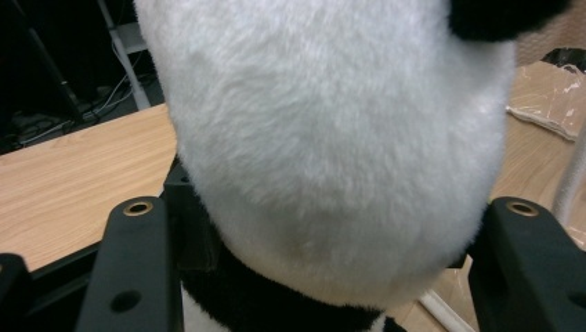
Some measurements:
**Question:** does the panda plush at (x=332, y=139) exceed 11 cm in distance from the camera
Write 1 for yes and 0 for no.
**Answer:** 0

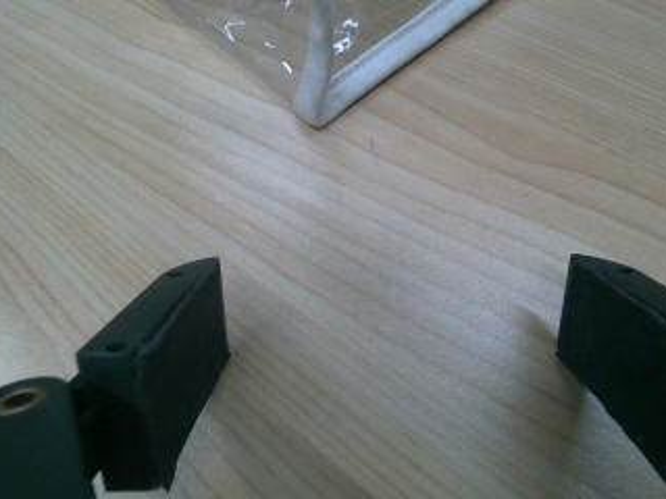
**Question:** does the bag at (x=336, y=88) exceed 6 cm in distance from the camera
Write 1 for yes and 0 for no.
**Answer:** 1

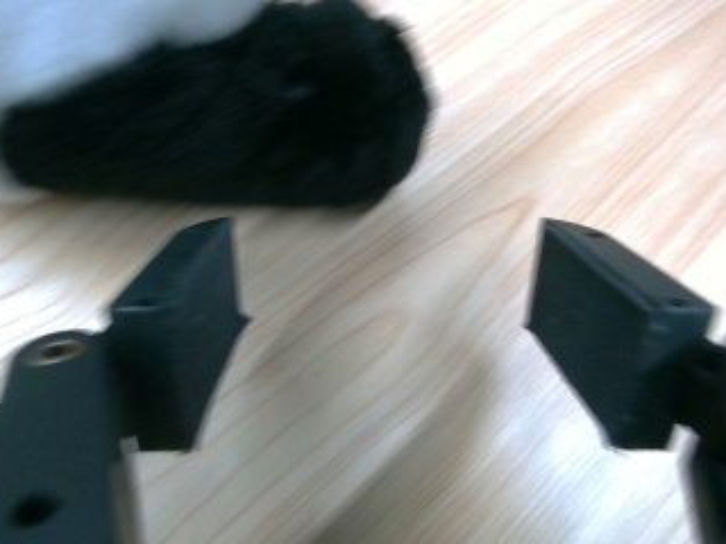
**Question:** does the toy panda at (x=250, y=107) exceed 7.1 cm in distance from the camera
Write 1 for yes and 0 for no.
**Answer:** 1

